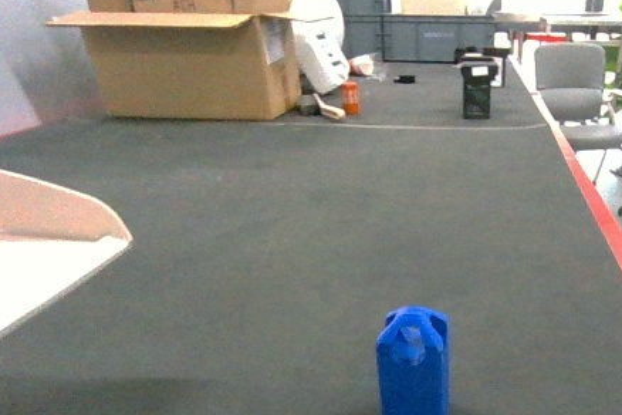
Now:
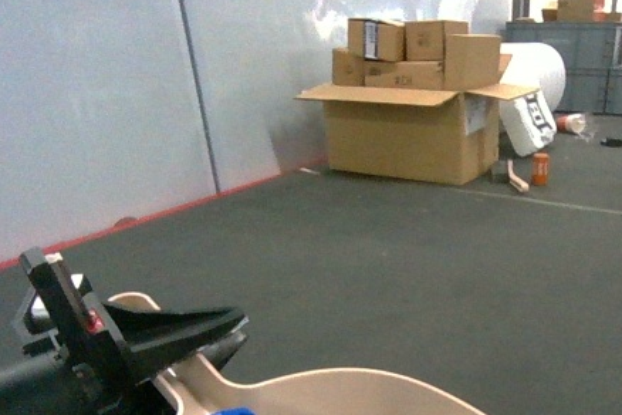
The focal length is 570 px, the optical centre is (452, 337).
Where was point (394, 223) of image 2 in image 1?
[214, 154]
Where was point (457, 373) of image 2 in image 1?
[350, 255]
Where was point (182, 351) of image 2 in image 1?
moved
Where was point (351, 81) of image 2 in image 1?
[115, 7]
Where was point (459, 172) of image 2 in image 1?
[267, 106]
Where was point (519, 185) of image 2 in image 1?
[333, 113]
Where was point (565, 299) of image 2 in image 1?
[423, 191]
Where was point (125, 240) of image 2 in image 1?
out of view
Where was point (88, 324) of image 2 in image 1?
moved
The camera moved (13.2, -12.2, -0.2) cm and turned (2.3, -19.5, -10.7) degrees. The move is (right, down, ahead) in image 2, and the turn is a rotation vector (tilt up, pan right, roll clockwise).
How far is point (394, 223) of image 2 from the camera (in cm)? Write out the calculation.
Match in image 1: (214, 154)
Lens distortion: small
Corrected for the turn = (214, 154) rotated by (-2.3, 19.5, 10.7) degrees = (453, 170)
Disparity in x = 453 - 394 = 59 px
Pixels from centre = 453 - 452 = 1 px
Depth = (focal length · move right - pixels from centre · move ahead) / disparity = (570 · 13.2 - 1 · (-0.2)) / 59 = (7524 - (-0.2)) / 59 = 7524.2 / 59 = 127.5 cm
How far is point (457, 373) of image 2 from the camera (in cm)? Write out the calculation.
Match in image 1: (350, 255)
Lens distortion: small
Corrected for the turn = (350, 255) rotated by (-2.3, 19.5, 10.7) degrees = (560, 279)
Disparity in x = 560 - 457 = 103 px
Pixels from centre = 560 - 452 = 108 px
Depth = (focal length · move right - pixels from centre · move ahead) / disparity = (570 · 13.2 - 108 · (-0.2)) / 103 = (7524 - (-21.6)) / 103 = 7545.6 / 103 = 73.3 cm
